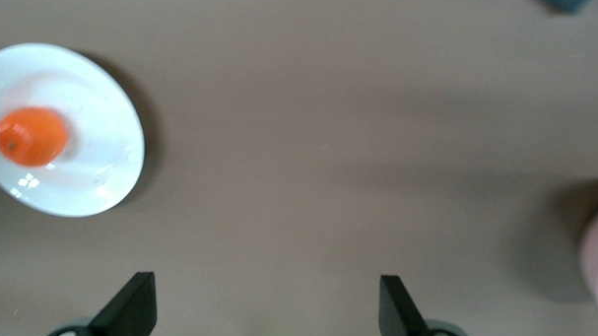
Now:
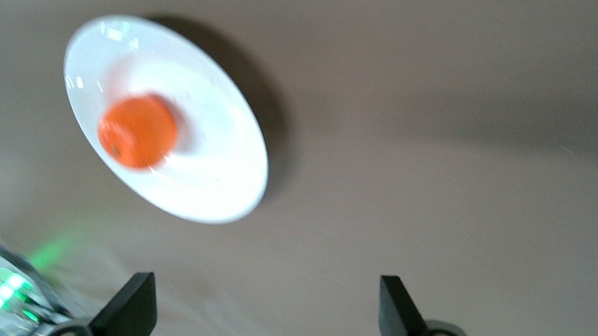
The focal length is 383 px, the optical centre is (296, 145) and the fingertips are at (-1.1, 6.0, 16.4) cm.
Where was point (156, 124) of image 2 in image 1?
[51, 131]
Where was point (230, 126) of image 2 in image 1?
[112, 139]
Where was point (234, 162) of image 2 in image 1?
[113, 166]
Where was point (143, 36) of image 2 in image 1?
[59, 60]
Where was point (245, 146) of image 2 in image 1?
[125, 152]
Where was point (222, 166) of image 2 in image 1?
[100, 170]
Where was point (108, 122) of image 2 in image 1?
[8, 123]
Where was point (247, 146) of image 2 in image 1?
[127, 152]
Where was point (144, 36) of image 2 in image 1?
[60, 60]
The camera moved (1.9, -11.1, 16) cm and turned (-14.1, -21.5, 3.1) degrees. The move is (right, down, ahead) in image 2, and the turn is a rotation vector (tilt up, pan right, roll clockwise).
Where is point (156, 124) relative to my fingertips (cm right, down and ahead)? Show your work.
In image 1: (51, 131)
Lens distortion: small
With the camera's turn undone = (51, 131) rotated by (14.1, 21.5, -3.1) degrees = (214, 50)
Parallax in y = 50 - 124 = -74 px
Pixels from centre = 50 - 145 = -95 px
Depth = (focal length * move down - pixels from centre * move ahead) / parallax = (383 * (-11.1) - (-95) * 16) / (-74) = (-4251.3 - (-1520)) / (-74) = -2731.3 / (-74) = 36.9 cm
Right of the camera = (x - centre x) * depth / focal length = (156 - 296) * 36.9 / 383 = -13.5 cm
Down from the camera = (y - centre y) * depth / focal length = (124 - 145) * 36.9 / 383 = -2.0 cm
From the fingertips = (right, down, depth) - fingertips = (-13.5, -2.0, 36.9) - (-1.1, 6.0, 16.4) = (-12.4, -8.0, 20.5) cm
Between the fingers? no
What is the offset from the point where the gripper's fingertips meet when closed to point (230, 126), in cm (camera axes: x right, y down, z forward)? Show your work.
In image 1: (112, 139)
Lens distortion: small
With the camera's turn undone = (112, 139) rotated by (14.1, 21.5, -3.1) degrees = (263, 52)
Parallax in y = 52 - 126 = -74 px
Pixels from centre = 52 - 145 = -93 px
Depth = (focal length * move down - pixels from centre * move ahead) / parallax = (383 * (-11.1) - (-93) * 16) / (-74) = (-4251.3 - (-1488)) / (-74) = -2763.3 / (-74) = 37.3 cm
Right of the camera = (x - centre x) * depth / focal length = (230 - 296) * 37.3 / 383 = -6.4 cm
Down from the camera = (y - centre y) * depth / focal length = (126 - 145) * 37.3 / 383 = -1.9 cm
From the fingertips = (right, down, depth) - fingertips = (-6.4, -1.9, 37.3) - (-1.1, 6.0, 16.4) = (-5.3, -7.9, 20.9) cm
Between the fingers? no
